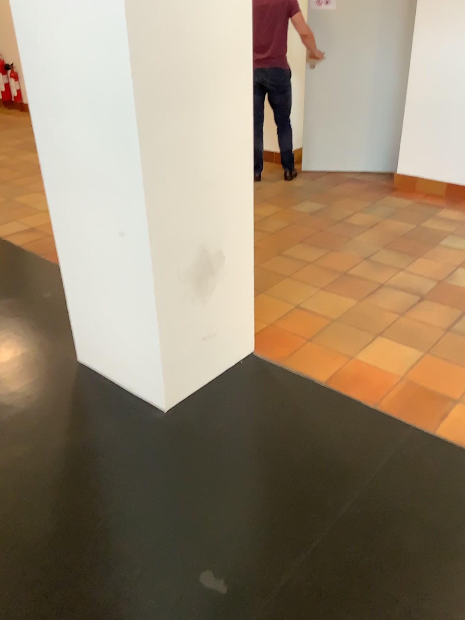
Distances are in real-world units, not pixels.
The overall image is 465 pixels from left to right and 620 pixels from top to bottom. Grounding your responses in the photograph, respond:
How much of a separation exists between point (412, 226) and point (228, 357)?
7.00 ft

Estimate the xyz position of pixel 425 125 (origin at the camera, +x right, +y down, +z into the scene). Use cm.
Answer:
(157, -149, 448)

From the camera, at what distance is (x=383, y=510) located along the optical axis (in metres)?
1.87

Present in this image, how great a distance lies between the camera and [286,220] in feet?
13.6

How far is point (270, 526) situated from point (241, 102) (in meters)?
1.52

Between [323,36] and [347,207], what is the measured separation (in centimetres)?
168

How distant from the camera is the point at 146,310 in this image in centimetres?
217

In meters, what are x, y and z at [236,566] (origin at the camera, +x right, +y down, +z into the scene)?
(0.01, 0.78, 1.71)

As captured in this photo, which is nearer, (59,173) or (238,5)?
(238,5)

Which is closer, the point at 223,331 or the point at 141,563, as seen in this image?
the point at 141,563

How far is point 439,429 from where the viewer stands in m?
2.21

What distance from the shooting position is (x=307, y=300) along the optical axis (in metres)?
3.11

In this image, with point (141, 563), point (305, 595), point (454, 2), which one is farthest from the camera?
point (454, 2)

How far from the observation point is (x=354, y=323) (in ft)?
9.49

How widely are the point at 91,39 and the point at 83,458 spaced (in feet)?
4.79

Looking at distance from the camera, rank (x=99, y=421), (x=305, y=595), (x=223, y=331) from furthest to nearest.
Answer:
(x=223, y=331)
(x=99, y=421)
(x=305, y=595)

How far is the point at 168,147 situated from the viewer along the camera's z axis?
190 centimetres

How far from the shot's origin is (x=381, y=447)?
213cm

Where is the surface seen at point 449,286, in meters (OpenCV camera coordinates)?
(1.25, -0.13, 3.21)

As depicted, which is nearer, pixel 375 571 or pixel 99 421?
pixel 375 571

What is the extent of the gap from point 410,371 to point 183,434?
3.52 ft

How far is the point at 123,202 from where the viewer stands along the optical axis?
1.98m

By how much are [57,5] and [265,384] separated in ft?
5.41
